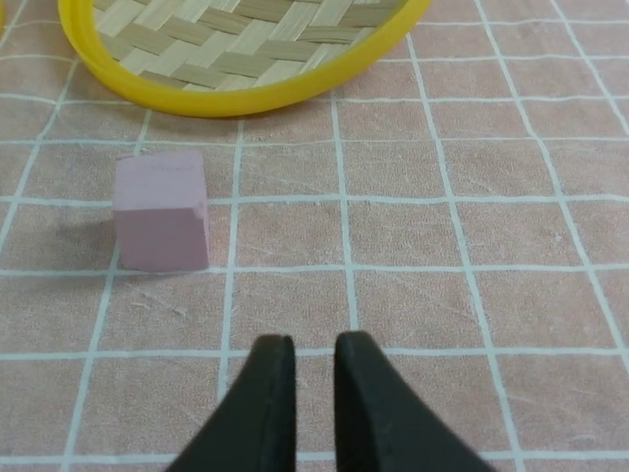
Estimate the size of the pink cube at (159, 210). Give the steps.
True size ≈ 4.8 cm
Edges: (157, 152), (162, 271)
Apparent size = √((162 − 157)² + (271 − 152)²) = 119 px
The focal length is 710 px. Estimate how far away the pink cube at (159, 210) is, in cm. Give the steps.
Distance from the camera = focal length × true size / apparent size = 710 × 4.8 / 119 = 28.6 cm
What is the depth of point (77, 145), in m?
0.34
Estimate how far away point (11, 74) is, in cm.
38.9
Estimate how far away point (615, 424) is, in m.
0.23
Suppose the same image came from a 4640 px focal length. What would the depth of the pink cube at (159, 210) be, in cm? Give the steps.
Distance from the camera = focal length × true size / apparent size = 4640 × 4.8 / 119 = 187.2 cm
